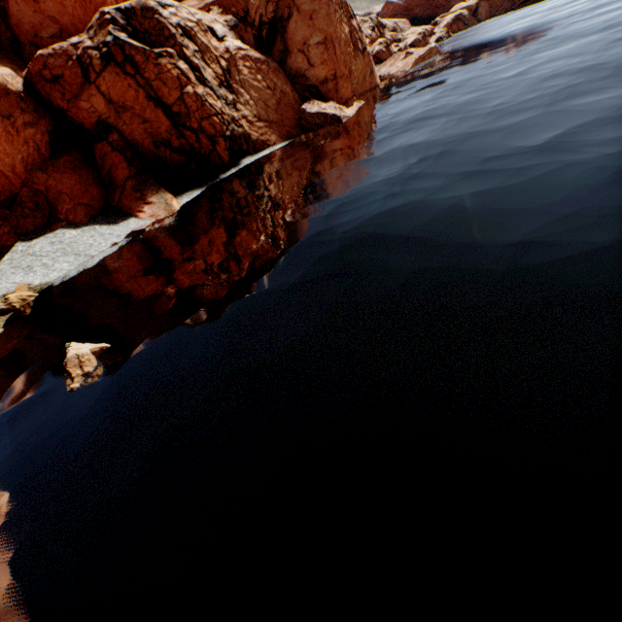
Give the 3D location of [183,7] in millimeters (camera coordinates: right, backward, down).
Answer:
(-13079, -31828, -31082)

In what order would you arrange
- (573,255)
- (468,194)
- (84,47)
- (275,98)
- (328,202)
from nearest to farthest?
(573,255), (468,194), (328,202), (84,47), (275,98)

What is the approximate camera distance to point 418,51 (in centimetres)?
5716

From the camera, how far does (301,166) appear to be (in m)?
27.3

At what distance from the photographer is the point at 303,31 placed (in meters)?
39.8

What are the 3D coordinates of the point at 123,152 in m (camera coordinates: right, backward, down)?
(-18.00, -29.92, -15.29)

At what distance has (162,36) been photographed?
29922mm

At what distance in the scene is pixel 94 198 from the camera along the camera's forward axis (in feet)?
96.6

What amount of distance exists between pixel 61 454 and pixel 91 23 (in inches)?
1560

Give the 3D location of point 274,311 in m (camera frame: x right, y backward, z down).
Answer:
(-1.45, -12.40, 0.02)

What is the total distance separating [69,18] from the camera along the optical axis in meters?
31.5

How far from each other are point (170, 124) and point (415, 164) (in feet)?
85.2

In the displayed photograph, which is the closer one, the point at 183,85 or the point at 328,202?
the point at 328,202

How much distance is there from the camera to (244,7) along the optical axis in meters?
36.8

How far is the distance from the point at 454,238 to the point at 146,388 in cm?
1304

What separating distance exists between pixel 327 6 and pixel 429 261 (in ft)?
153

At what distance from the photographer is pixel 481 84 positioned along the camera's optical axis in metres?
30.6

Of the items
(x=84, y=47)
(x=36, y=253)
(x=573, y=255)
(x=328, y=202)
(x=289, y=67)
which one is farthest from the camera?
(x=289, y=67)

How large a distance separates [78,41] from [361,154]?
2865 centimetres

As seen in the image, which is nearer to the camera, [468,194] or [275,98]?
[468,194]

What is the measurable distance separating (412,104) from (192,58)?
22.8 m

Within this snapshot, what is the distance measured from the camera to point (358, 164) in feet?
75.8

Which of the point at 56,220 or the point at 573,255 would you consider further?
the point at 56,220
